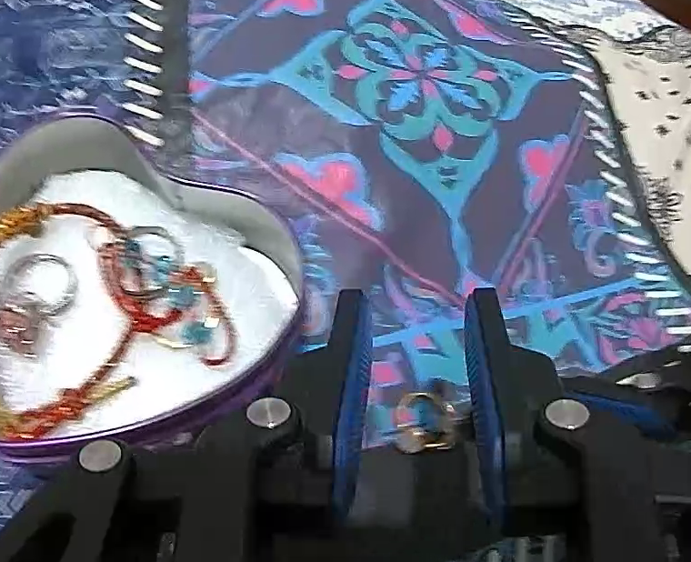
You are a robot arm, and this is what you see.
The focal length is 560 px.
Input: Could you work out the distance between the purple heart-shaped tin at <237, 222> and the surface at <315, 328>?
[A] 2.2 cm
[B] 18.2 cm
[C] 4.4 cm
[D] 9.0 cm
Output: [C]
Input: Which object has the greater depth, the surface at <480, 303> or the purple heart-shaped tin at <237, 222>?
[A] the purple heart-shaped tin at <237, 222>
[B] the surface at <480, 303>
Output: [A]
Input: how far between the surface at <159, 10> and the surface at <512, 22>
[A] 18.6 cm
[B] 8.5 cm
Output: [A]
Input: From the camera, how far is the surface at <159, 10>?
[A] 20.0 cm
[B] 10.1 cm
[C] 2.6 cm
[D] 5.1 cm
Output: [A]
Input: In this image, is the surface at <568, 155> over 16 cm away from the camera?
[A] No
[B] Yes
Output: [B]
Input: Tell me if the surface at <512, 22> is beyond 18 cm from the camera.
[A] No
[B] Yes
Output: [B]
